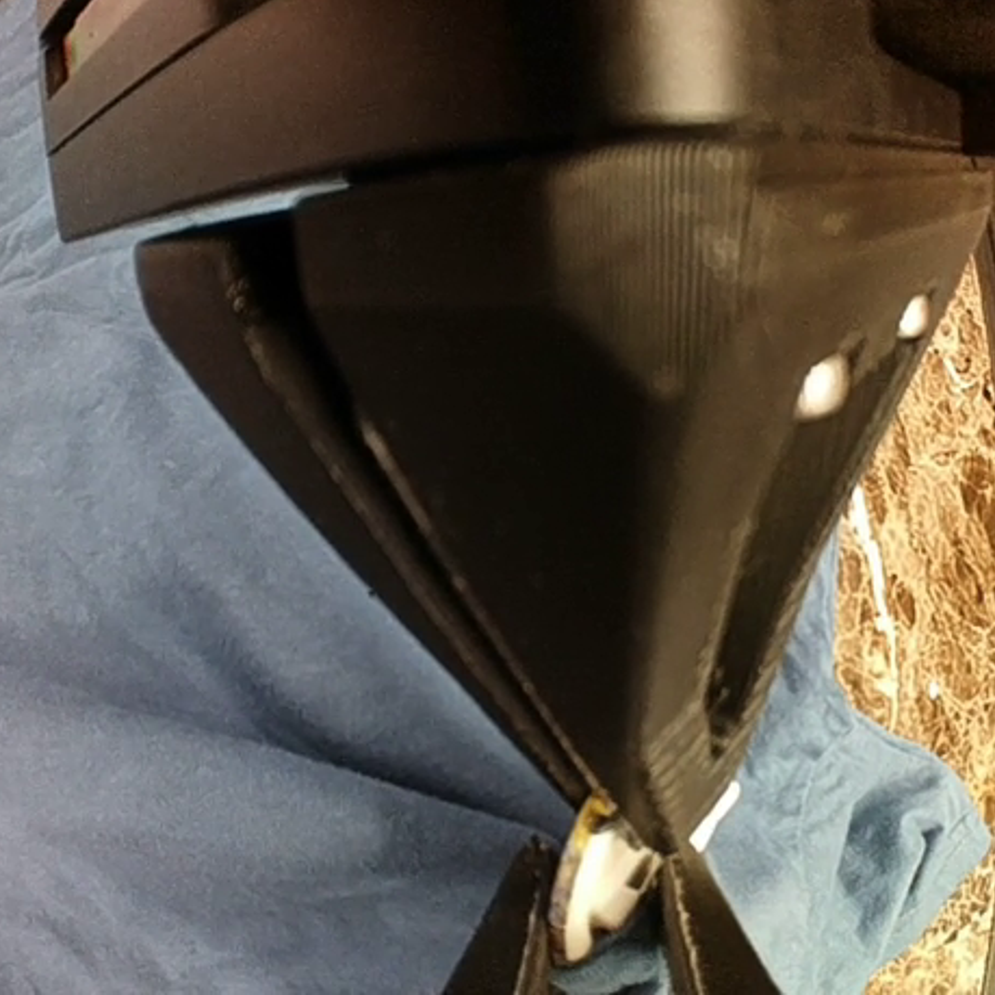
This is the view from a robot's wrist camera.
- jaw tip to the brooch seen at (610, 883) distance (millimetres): 19
